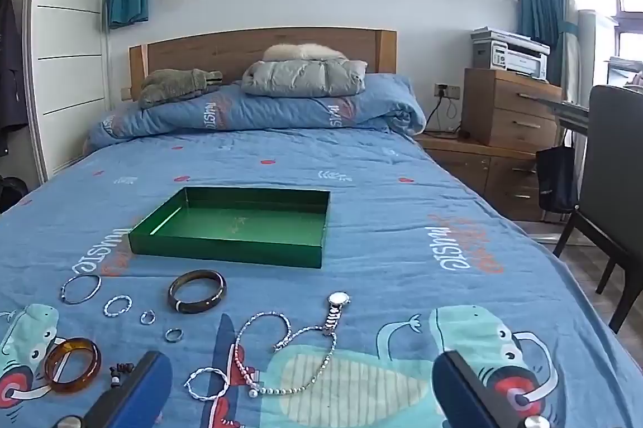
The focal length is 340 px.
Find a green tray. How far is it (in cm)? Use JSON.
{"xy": [202, 223], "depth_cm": 59.2}
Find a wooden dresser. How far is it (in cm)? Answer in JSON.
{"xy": [500, 175], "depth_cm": 163.3}
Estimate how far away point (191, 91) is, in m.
1.40
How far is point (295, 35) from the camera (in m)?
1.62
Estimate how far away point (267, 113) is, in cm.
138.9
